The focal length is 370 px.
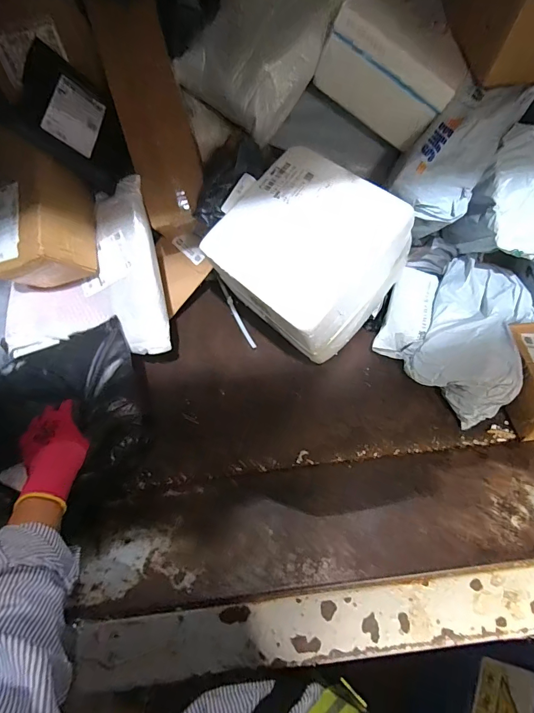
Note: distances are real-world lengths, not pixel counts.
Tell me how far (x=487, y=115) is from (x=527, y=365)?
1.365 feet

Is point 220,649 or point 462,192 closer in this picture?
point 220,649

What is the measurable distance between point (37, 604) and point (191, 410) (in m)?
0.365

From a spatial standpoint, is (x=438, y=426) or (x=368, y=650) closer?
(x=368, y=650)

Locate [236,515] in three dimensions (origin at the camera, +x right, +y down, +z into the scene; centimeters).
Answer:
(-4.4, 22.7, 55.3)

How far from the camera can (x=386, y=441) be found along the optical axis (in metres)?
0.639

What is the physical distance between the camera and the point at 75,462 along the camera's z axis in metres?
0.502

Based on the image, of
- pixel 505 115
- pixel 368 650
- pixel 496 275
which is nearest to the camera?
pixel 368 650

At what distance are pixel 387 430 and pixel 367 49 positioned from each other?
0.645 meters

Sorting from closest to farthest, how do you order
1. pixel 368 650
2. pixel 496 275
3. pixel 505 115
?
pixel 368 650 → pixel 505 115 → pixel 496 275

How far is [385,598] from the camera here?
1.464 feet

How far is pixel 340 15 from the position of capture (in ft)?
1.830

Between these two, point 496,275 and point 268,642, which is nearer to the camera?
point 268,642

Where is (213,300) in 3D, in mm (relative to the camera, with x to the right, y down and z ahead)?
(-116, -123, 807)

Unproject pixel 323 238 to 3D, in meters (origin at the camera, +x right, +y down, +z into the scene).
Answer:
(0.088, -0.185, 0.565)

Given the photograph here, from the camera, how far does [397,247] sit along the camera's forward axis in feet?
1.881

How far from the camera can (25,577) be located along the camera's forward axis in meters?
0.372

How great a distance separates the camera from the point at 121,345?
0.636m

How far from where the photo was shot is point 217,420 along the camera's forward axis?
2.237 ft

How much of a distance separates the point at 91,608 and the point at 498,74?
0.938m

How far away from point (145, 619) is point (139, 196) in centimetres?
61.2

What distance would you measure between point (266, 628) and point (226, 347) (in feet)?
1.465

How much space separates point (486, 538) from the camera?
0.479 meters
